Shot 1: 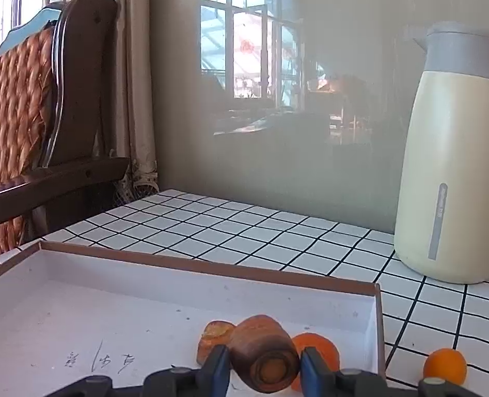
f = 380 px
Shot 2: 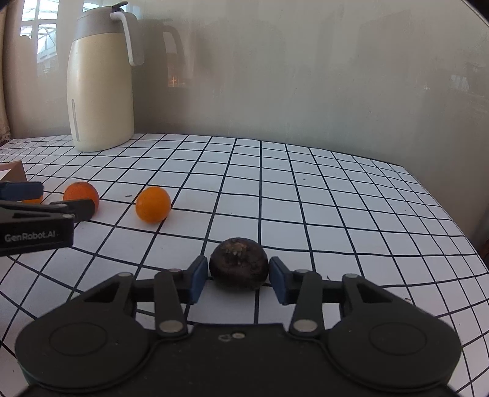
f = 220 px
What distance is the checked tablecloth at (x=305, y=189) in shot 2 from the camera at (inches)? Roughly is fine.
11 inches
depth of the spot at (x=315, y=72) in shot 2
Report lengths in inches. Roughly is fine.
15 inches
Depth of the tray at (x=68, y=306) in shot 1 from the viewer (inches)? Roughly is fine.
13 inches
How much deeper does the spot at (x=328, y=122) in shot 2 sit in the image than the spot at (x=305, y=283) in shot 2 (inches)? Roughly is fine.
13 inches
